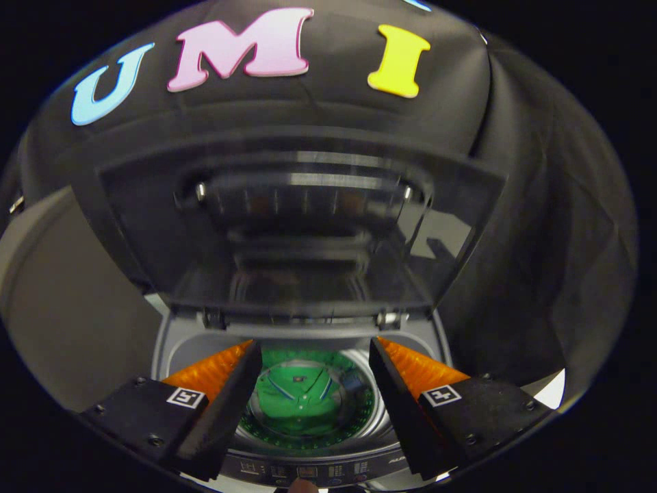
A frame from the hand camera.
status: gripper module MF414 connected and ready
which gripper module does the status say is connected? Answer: the status says module MF414 is connected.
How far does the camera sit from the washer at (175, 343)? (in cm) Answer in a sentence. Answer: The depth of the washer at (175, 343) is 22.4 cm.
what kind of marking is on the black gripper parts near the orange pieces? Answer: small black and white square tags
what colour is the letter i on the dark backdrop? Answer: yellow
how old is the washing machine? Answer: i can't tell its age from the photo.
